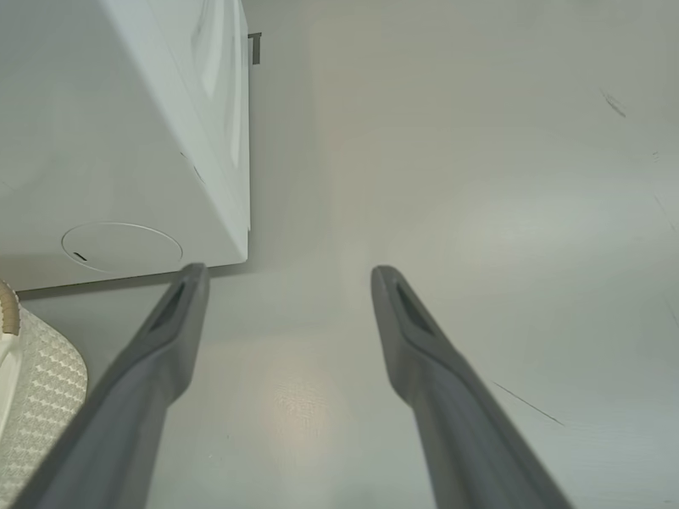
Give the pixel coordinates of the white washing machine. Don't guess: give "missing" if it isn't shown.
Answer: (69, 104)
